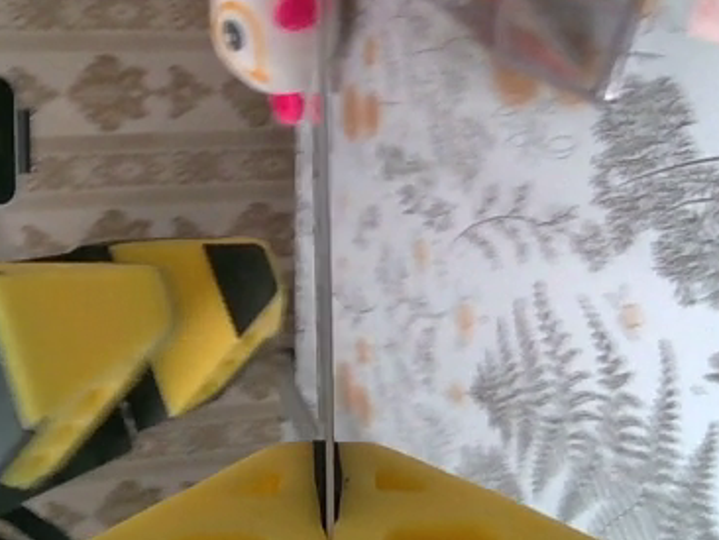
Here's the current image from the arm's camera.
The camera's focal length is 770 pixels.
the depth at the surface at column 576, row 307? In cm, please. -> The surface at column 576, row 307 sits about 29.2 cm away.
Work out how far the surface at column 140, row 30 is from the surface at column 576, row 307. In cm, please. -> Estimated: 50.1 cm.
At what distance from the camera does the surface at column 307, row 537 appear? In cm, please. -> Maybe 7.1 cm.
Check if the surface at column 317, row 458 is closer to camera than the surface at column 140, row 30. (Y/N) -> Y
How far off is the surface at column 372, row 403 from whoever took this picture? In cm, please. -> The depth is 52.8 cm.
